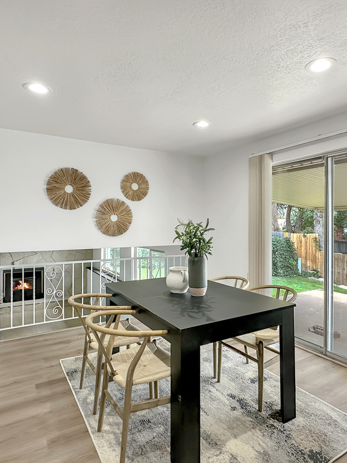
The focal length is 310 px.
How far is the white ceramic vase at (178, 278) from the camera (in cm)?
235.2
